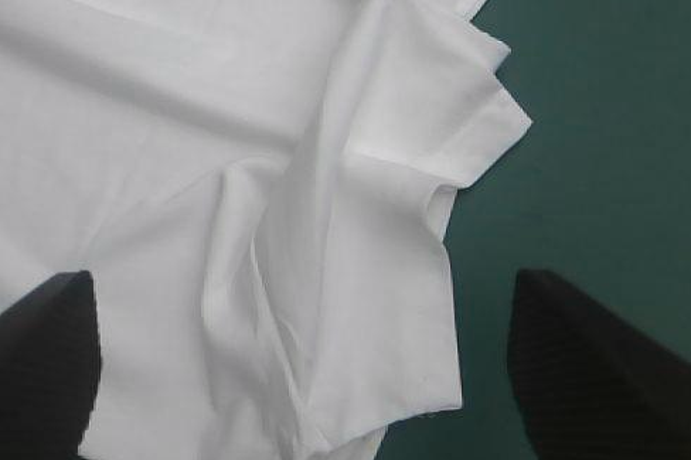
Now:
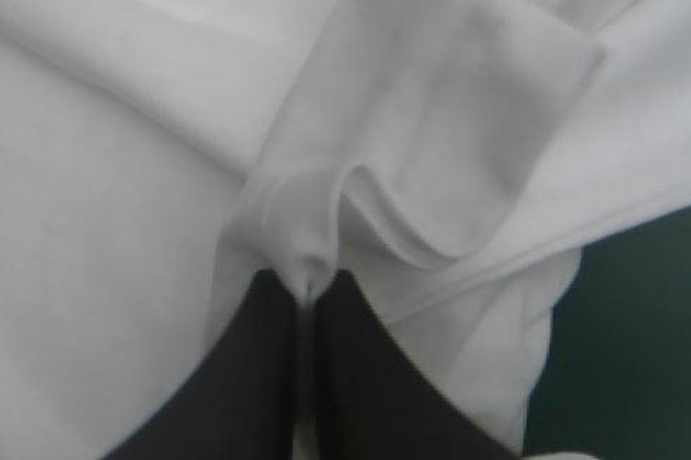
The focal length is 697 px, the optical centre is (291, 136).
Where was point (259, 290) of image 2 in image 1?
on the gripper
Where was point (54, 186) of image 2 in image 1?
[85, 144]
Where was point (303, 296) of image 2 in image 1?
on the gripper
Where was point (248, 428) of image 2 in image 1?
on the gripper
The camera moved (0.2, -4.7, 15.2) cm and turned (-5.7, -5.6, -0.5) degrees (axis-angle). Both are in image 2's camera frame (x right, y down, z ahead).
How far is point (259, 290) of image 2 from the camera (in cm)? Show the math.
In image 1: it moves with the camera, so can't triangulate
Estimated depth ≈ 10.8 cm
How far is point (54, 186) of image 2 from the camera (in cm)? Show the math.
In image 1: (85, 144)
Lens distortion: small
Without the rotation = (85, 144) rotated by (5.7, 5.6, 0.5) degrees = (157, 74)
Shift in y = 74 − 186 = -112 px
Pixels from centre = 74 − 136 = -62 px
Depth = (focal length × move down − pixels from centre × move ahead) ÷ shift = (697 × (-4.7) − (-62) × 15.2) ÷ (-112) = (-3275.9 − (-942.4)) ÷ (-112) = -2333.5 ÷ (-112) = 20.8 cm
